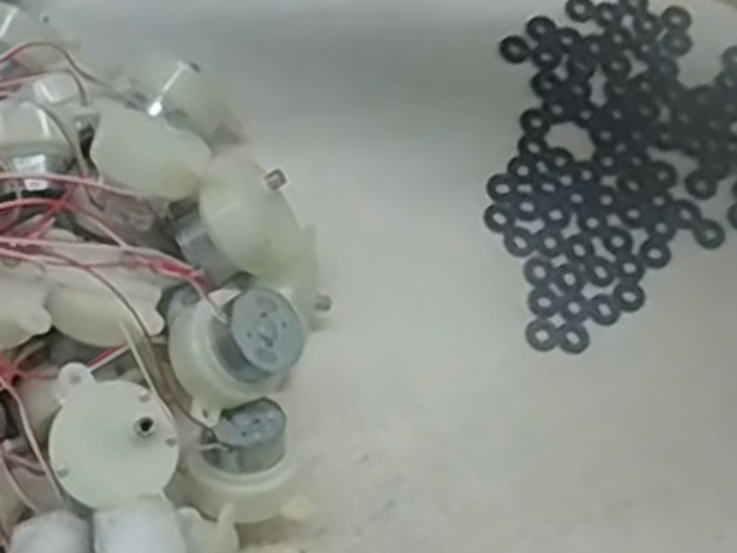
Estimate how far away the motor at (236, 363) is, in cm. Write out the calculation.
Opposite edges: (174, 377), (299, 313)
True size ≈ 3.9 cm
Size in the image = sqrt((299 - 174)^2 + (377 - 313)^2) = 140 px
Focal length ≈ 1080 px
Distance = focal length * true size / size in the image = 1080 * 3.9 / 140 = 30.1 cm
